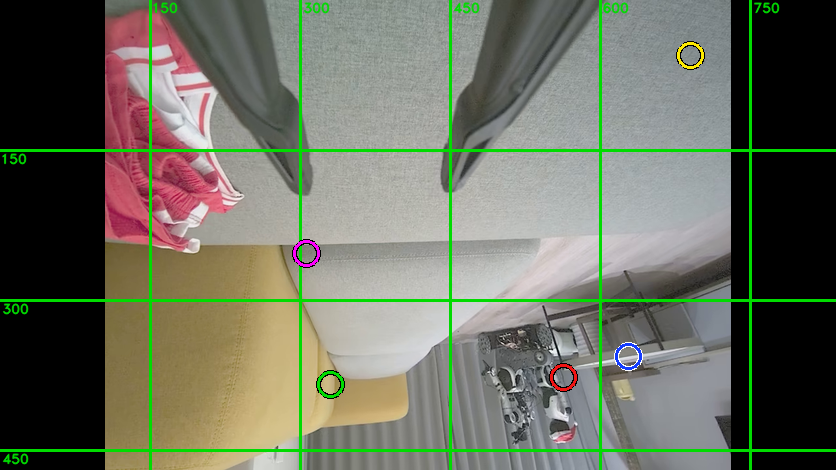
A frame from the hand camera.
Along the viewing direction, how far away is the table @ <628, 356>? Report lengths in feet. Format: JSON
{"answer_ft": 6.6}
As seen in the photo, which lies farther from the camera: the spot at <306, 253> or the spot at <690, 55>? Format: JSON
{"answer": "spot at <306, 253>"}
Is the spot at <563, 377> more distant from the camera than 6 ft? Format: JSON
{"answer": true}
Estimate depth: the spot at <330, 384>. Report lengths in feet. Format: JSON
{"answer_ft": 6.6}
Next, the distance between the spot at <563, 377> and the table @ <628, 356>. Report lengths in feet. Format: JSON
{"answer_ft": 6.8}
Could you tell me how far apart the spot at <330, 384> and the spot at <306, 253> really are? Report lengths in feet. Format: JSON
{"answer_ft": 5.5}
